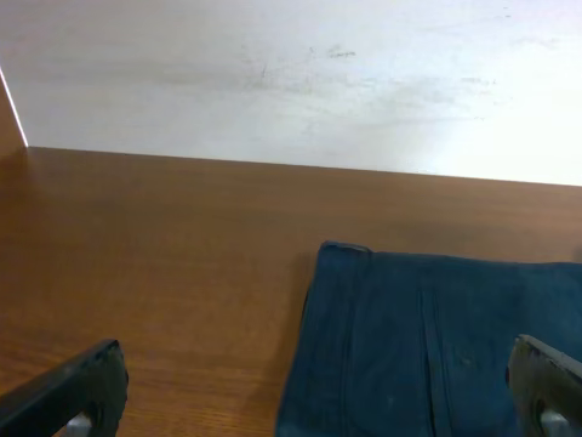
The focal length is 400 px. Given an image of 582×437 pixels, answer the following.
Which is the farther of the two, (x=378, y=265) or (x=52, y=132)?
(x=52, y=132)

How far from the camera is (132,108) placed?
65.7 centimetres

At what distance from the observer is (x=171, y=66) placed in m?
0.610

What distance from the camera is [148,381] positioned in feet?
0.981

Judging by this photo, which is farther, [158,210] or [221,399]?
[158,210]

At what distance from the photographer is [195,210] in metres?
0.527

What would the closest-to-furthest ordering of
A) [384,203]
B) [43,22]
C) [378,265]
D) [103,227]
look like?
[378,265] → [103,227] → [384,203] → [43,22]

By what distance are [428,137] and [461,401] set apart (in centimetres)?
41.8

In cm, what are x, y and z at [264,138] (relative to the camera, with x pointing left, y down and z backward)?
(4.1, -12.8, -63.9)

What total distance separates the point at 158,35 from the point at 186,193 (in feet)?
0.785

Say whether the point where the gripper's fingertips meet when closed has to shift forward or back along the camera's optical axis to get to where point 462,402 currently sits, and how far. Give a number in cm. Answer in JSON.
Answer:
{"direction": "forward", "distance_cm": 17.1}

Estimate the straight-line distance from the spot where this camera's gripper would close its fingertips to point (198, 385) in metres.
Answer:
0.231

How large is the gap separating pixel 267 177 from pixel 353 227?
0.608 feet

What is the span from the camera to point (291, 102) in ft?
1.973

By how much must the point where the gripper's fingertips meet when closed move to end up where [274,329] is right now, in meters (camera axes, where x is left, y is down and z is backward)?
(0.020, 0.062, -0.246)

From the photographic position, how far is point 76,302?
1.240 ft

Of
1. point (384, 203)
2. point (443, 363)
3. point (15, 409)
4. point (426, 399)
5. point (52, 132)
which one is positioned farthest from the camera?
point (52, 132)

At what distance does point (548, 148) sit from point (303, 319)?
0.478 metres

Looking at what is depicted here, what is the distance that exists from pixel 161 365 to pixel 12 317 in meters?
0.156

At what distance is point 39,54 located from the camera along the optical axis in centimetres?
64.2

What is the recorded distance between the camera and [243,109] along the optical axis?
2.040ft

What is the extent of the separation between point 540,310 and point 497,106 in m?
0.330

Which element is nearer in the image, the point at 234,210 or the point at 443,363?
the point at 443,363

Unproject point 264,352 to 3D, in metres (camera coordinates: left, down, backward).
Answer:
(0.021, 0.108, -0.320)

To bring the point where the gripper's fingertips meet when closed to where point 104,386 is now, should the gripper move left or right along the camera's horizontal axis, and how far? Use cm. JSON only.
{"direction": "left", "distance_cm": 4.7}

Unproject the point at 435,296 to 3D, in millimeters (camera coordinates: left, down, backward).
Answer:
(-135, 73, -357)

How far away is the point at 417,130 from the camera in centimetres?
58.6
